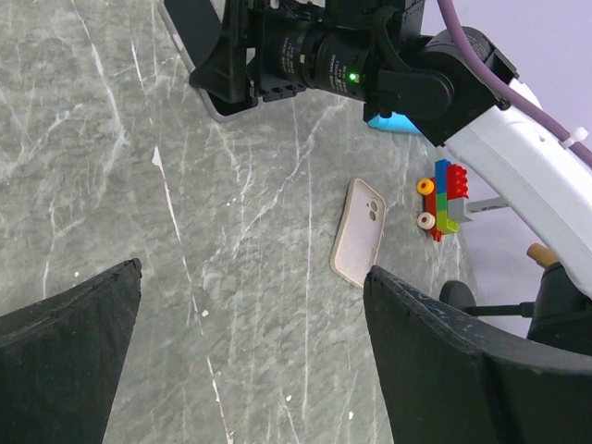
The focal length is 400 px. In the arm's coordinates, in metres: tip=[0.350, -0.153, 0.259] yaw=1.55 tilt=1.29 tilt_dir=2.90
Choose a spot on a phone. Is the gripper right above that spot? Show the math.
Phone: pixel (191, 18)
Going straight down, the gripper lands at: (81, 318)
Error right in the picture ≈ 0.061 m
Error up in the picture ≈ 0.343 m
Picture right, in the arm's axes = (cos(yaw), sin(yaw)) = (cos(1.55), sin(1.55)) = (0.021, 1.000)
Picture up, in the arm's axes = (-sin(yaw), cos(yaw)) = (-1.000, 0.021)
Move = error right × picture right + error up × picture up = 0.061 × (0.021, 1.000) + 0.343 × (-1.000, 0.021) = (-0.342, 0.068) m
Goal = tip + move = (0.350, -0.153) + (-0.342, 0.068) = (0.008, -0.085) m
Distance to move = √((-0.342)² + 0.068²) = 0.349 m
Lined up (within 0.02 m)? 0.349 ≥ 0.02, so no
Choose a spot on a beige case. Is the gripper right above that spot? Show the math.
Beige case: pixel (360, 233)
Going straight down, the gripper lands at: (81, 318)
Error right in the picture ≈ 0.352 m
Error up in the picture ≈ 0.144 m
Picture right, in the arm's axes = (cos(yaw), sin(yaw)) = (cos(1.55), sin(1.55)) = (0.021, 1.000)
Picture up, in the arm's axes = (-sin(yaw), cos(yaw)) = (-1.000, 0.021)
Move = error right × picture right + error up × picture up = 0.352 × (0.021, 1.000) + 0.144 × (-1.000, 0.021) = (-0.137, 0.355) m
Goal = tip + move = (0.350, -0.153) + (-0.137, 0.355) = (0.213, 0.202) m
Distance to move = √((-0.137)² + 0.355²) = 0.381 m
Lined up (within 0.02 m)? 0.381 ≥ 0.02, so no
